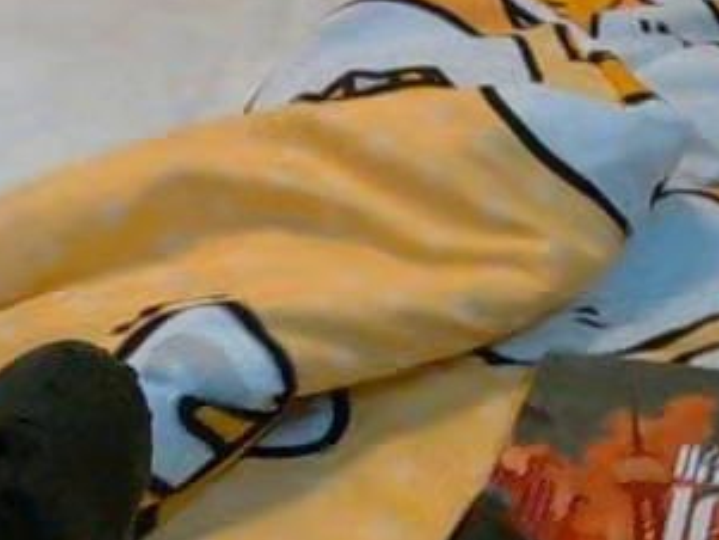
> How far would I have to move to get from the point at (342,230) to the point at (51,421) in a straight line? Use centimeters.
25.9
> Tell me the distance from the viewpoint to the point at (51,421). Use centimeters.
8.1
> Tell me the distance between the camera and the point at (572,91). Use centimeters.
35.3
> The point at (662,58) is how far from the point at (371,225)? Use centimeters.
30.2
> Identify whichever of the point at (228,25) and the point at (658,340) lies farther from the camera.
point at (228,25)
> What's the depth of the point at (342,230) in this frame? Use centimeters.
33.7
> Depth order question: does the point at (662,58) come after the point at (371,225) going away from the camera? Yes or no?
Yes.
> Based on this photo, what's the distance between the point at (658,340) and the point at (228,25)? Use centimeters.
47.0
